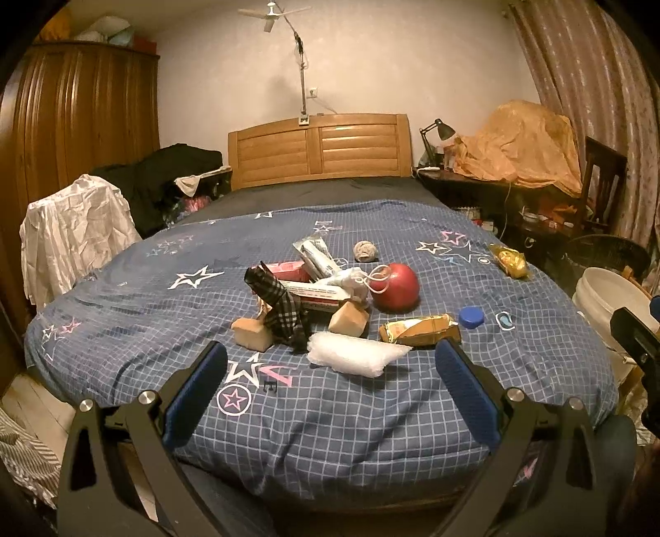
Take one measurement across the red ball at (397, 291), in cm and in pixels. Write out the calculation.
Physical span: about 7.6 cm
Edge pixels: (386, 311), (411, 269)
Span in pixels = sqrt((411 - 386)^2 + (311 - 269)^2) = 49 px
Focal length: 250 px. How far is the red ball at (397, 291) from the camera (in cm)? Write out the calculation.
Depth = focal length * physical span / span in pixels = 250 * 7.6 / 49 = 38.8 cm
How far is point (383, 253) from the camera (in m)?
0.589
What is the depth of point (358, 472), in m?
0.180
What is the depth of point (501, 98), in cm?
143.6
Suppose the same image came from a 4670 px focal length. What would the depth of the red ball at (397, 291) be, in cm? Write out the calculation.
Depth = focal length * physical span / span in pixels = 4670 * 7.6 / 49 = 724.3 cm
